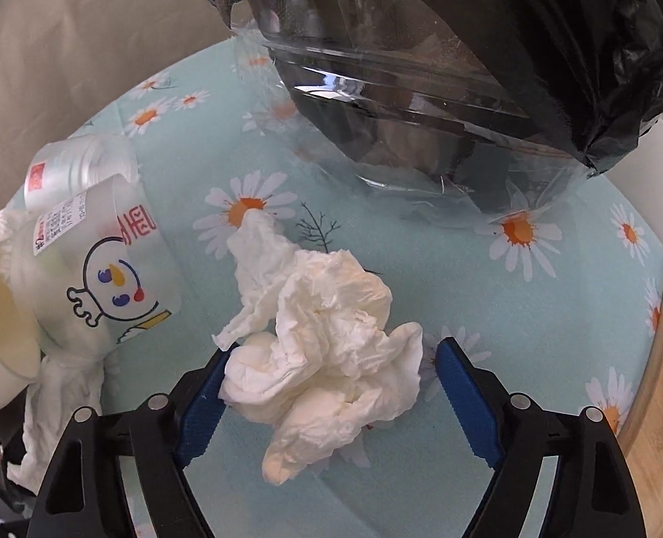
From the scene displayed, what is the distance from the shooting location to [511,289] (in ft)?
0.425

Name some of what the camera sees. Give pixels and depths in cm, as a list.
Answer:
- crumpled white tissue (327,340): 9.3 cm
- black bag (478,47): 4.0 cm

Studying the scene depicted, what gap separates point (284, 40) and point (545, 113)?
0.263ft

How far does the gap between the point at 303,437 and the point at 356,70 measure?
11.6 centimetres

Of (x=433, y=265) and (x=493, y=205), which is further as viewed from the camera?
(x=433, y=265)

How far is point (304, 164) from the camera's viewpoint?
0.564 ft

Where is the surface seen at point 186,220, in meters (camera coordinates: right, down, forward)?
(-0.087, -0.029, 0.159)

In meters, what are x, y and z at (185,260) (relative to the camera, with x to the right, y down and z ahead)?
(-0.081, -0.004, 0.147)

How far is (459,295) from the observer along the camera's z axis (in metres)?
0.130

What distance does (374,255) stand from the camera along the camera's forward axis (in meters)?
0.142

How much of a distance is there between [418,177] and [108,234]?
4.74 inches

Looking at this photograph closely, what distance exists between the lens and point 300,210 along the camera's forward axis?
0.157 metres

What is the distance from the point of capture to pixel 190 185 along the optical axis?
6.79 inches

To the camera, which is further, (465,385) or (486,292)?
(486,292)

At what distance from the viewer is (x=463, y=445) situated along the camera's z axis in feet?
0.327

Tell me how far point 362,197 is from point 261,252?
0.068 metres

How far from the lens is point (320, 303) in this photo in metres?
0.095

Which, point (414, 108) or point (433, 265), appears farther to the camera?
point (433, 265)
